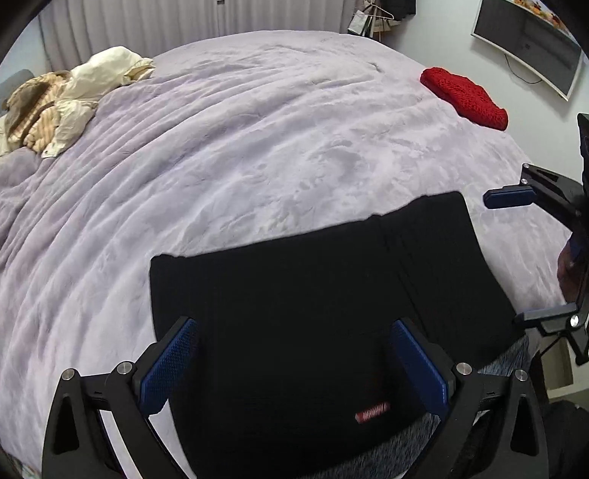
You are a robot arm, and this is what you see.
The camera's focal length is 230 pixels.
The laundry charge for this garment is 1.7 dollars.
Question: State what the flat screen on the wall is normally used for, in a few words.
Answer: Watching shows and videos

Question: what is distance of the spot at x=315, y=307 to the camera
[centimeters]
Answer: about 14.2 cm

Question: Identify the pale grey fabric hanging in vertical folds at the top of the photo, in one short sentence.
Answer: It is a curtain.

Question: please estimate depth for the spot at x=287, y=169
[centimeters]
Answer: about 28.6 cm

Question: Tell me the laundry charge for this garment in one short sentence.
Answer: The laundry charge is 1.7 dollars.

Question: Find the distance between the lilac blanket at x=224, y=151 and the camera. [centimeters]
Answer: about 30.1 cm

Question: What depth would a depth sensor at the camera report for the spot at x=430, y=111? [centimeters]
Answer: about 40.2 cm

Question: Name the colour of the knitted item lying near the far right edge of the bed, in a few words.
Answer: Red

